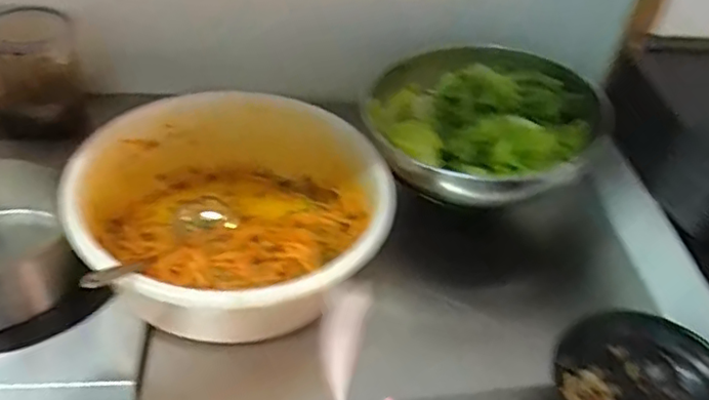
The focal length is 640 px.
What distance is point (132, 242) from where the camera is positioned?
2.472 feet

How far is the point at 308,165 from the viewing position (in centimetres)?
97.3

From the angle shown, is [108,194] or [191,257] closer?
[191,257]

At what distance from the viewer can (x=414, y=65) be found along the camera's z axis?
941mm

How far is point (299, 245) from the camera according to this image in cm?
70.2

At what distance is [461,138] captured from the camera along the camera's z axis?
805 millimetres

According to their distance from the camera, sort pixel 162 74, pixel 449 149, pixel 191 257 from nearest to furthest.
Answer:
pixel 191 257, pixel 449 149, pixel 162 74

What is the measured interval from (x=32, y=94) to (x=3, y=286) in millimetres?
401

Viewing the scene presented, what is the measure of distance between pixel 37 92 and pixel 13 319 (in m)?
0.398

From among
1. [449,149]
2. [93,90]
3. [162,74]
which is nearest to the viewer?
[449,149]

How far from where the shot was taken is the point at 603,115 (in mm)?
797

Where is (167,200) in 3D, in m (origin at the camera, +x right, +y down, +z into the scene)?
(-0.249, 0.001, 0.853)

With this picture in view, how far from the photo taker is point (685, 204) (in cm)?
77.2

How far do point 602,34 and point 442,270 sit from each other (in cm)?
42.6

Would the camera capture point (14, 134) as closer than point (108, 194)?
No

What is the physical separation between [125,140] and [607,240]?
0.692 meters

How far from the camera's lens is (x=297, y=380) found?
2.348 feet

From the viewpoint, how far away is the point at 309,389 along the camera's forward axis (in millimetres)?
700

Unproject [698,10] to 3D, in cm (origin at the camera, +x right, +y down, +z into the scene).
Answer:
(46.4, -25.5, 86.5)

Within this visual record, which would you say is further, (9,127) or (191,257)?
(9,127)

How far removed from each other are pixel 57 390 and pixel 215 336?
16.2 centimetres

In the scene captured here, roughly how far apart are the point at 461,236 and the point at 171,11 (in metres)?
0.597

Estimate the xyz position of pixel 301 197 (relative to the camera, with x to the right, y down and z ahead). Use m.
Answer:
(-0.074, -0.004, 0.900)
